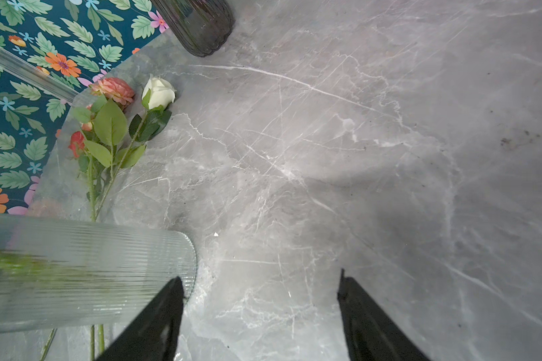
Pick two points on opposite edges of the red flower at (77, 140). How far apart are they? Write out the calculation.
Actual size ≈ 5.0 cm
Opposite edges: (74, 155), (80, 131)
Size in the image = √((80 - 74)² + (155 - 131)²) = 25 px
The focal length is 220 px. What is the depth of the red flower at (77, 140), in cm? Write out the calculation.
Depth = focal length × actual size / size in the image = 220 × 5.0 / 25 = 44.0 cm
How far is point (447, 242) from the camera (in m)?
0.150
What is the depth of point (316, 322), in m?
0.171
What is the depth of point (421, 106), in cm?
18.9
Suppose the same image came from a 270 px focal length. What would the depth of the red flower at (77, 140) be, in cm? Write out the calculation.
Depth = focal length × actual size / size in the image = 270 × 5.0 / 25 = 54.0 cm
